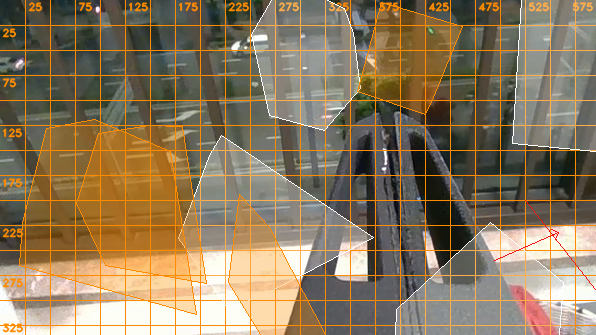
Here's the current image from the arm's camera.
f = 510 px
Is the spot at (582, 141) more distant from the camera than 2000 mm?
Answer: No.
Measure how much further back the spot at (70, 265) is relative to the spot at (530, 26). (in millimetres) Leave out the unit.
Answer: 389
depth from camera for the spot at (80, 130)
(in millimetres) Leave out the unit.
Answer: 1115
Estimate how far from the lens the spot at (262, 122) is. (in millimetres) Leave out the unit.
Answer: 1092
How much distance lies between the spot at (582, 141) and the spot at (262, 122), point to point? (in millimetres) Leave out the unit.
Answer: 699
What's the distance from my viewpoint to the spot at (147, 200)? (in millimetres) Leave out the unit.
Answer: 1244
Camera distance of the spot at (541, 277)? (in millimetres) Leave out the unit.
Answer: 1177
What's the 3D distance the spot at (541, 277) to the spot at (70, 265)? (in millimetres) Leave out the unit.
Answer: 1154
